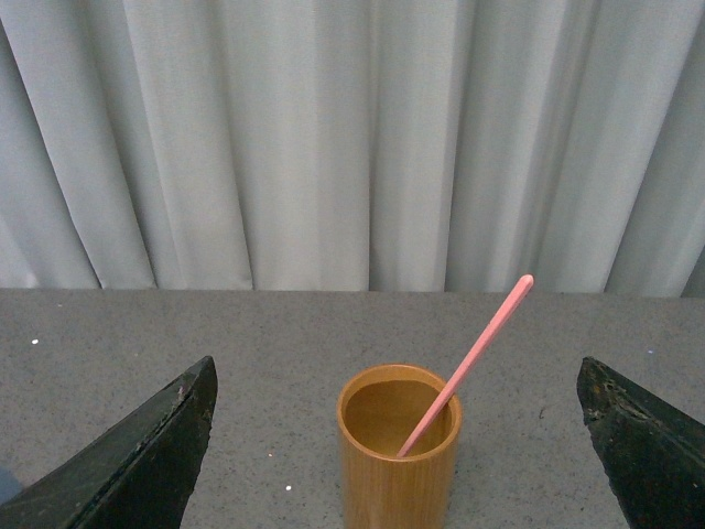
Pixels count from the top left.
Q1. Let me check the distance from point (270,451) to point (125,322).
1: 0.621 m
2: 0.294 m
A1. 2

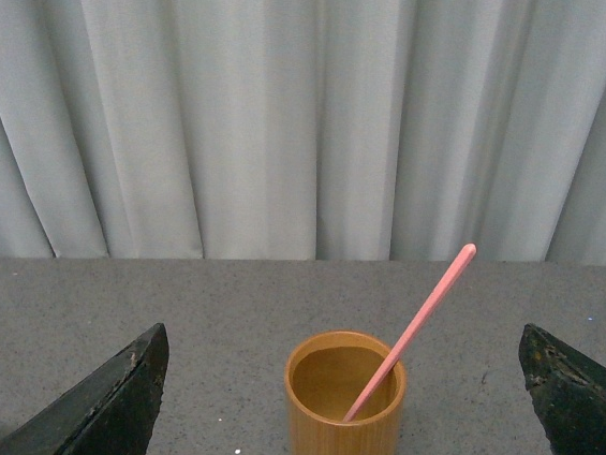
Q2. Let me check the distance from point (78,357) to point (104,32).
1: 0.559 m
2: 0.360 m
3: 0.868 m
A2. 2

